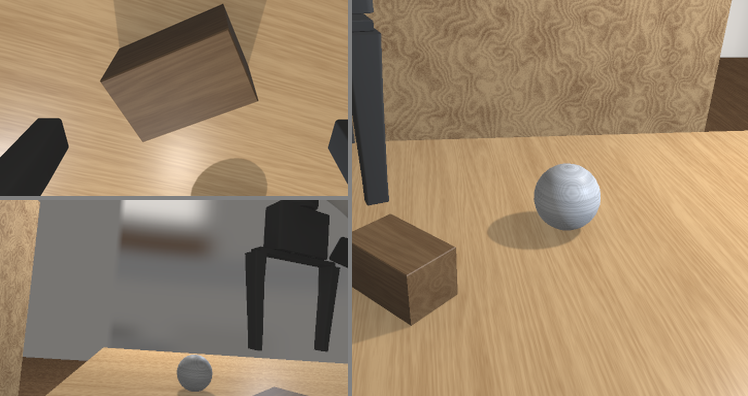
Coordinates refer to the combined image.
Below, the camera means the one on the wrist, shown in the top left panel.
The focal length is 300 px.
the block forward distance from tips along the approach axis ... 2.5 inches
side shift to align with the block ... left 0.4 inches
